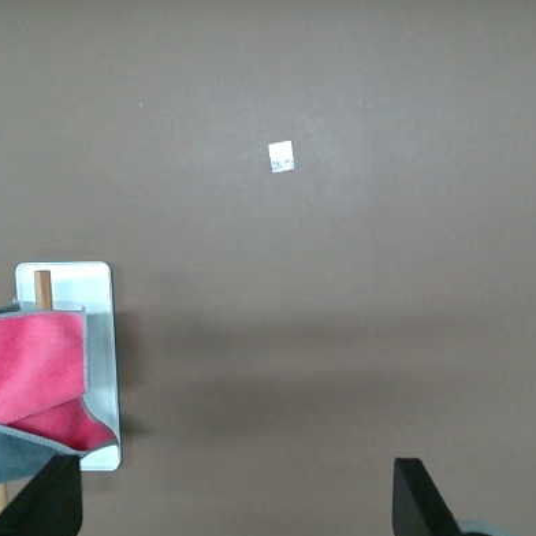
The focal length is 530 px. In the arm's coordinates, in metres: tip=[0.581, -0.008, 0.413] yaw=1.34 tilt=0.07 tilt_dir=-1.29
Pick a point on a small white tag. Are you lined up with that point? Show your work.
Small white tag: pixel (279, 151)
Where the gripper would land: (287, 277)
Gap right in the image ≈ -0.006 m
Gap up in the image ≈ 0.135 m
Image right, in the arm's axes = (cos(yaw), sin(yaw)) = (cos(1.34), sin(1.34)) = (0.229, 0.973)
Image up, in the arm's axes = (-sin(yaw), cos(yaw)) = (-0.973, 0.229)
Move = gap right × image right + gap up × image up = -0.006 × (0.229, 0.973) + 0.135 × (-0.973, 0.229) = (-0.133, 0.025) m
New position = tip + move = (0.581, -0.008) + (-0.133, 0.025) = (0.448, 0.017) m
Distance to move = √((-0.133)² + 0.025²) = 0.135 m
Lined up (within 0.02 m)? 0.135 ≥ 0.02, so no
